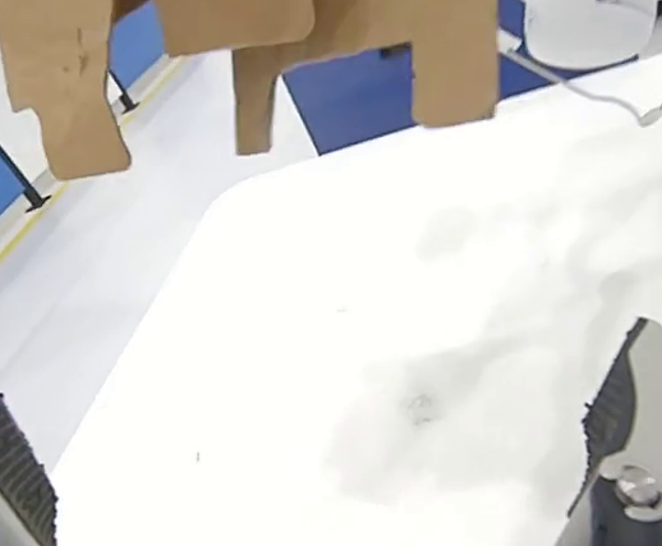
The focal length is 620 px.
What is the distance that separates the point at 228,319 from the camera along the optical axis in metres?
0.554

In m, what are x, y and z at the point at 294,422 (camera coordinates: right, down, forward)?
(-0.025, 0.104, 0.421)

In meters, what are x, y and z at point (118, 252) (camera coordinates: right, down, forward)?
(-0.918, -0.088, 2.631)

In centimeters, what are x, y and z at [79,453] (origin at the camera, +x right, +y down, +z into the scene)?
(-20.5, 14.7, 48.6)

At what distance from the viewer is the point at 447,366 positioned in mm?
404

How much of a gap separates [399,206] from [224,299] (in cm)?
18.8

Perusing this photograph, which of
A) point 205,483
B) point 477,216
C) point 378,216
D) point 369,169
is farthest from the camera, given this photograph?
point 369,169

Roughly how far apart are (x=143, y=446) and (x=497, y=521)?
0.277 metres

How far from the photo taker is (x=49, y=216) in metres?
3.439

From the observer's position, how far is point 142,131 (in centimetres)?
406.9

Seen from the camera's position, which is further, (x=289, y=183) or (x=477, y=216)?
(x=289, y=183)

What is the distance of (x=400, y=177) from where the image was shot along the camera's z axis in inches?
24.79

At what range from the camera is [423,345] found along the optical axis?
1.403 ft

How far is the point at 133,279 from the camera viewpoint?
7.769ft

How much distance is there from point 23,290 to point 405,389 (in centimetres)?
273.5

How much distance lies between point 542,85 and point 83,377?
5.602 ft

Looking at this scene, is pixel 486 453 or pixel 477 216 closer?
pixel 486 453

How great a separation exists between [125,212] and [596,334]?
2879 millimetres

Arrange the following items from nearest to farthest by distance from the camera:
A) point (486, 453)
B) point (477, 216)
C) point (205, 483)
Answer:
point (486, 453) < point (205, 483) < point (477, 216)

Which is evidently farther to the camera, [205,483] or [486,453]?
[205,483]

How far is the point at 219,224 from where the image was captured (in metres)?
0.719

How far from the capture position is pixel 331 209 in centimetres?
63.4

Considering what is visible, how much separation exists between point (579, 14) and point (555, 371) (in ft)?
0.666
